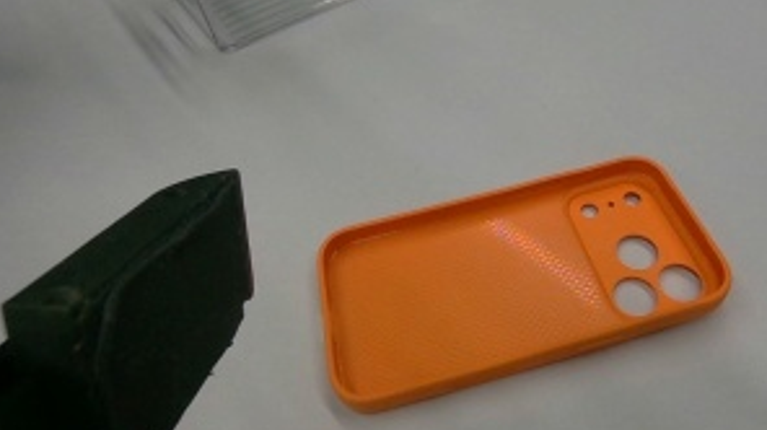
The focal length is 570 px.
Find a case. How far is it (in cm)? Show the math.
Location: (488, 299)
Edges: (325, 329), (704, 233)
Apparent span = √((704 - 325)² + (329 - 233)²) = 391 px
True span ≈ 15.6 cm
Depth = focal length × true span / apparent span = 570 × 15.6 / 391 = 22.7 cm
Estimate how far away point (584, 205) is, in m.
0.251
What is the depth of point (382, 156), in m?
0.279
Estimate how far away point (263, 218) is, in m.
0.256
